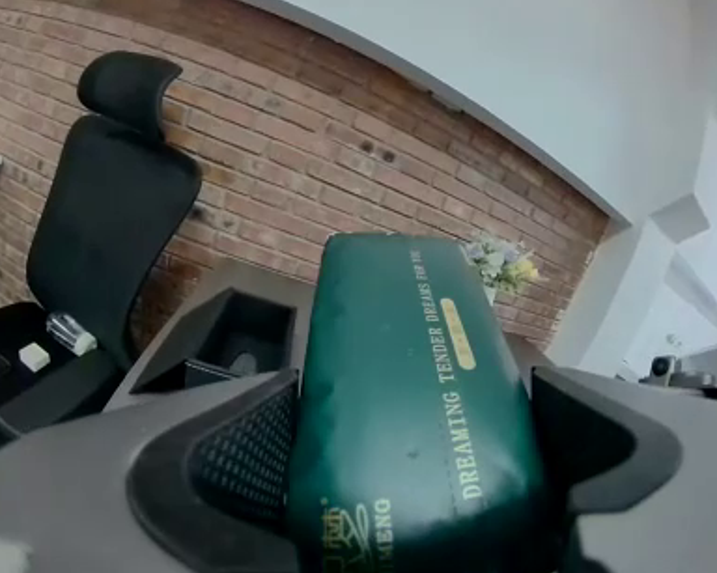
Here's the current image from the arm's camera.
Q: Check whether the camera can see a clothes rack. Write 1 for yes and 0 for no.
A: 0
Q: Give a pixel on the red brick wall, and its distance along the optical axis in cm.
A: 355,140, 72.3 cm
